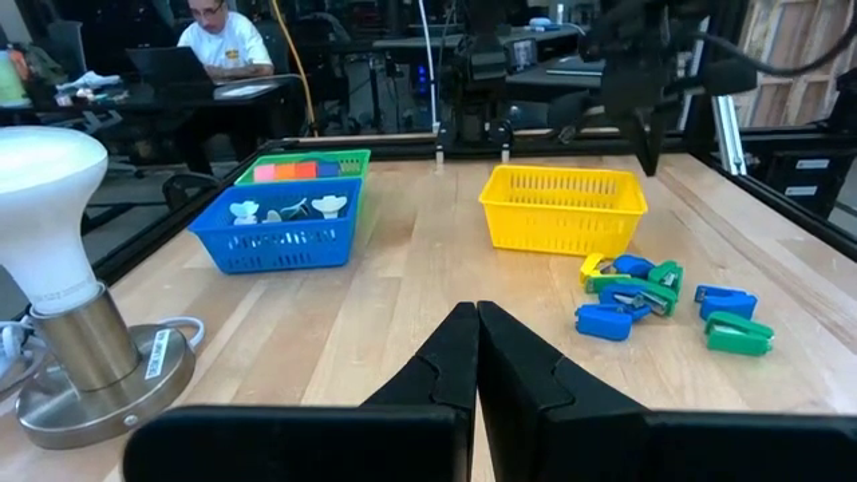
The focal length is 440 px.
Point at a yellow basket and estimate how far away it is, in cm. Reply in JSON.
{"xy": [560, 209], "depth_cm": 39.9}
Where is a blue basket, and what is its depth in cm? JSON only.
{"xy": [289, 245], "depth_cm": 41.1}
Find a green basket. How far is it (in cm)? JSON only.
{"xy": [352, 159], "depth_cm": 58.7}
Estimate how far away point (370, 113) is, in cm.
305.3
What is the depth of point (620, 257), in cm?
38.4
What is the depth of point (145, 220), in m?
2.941
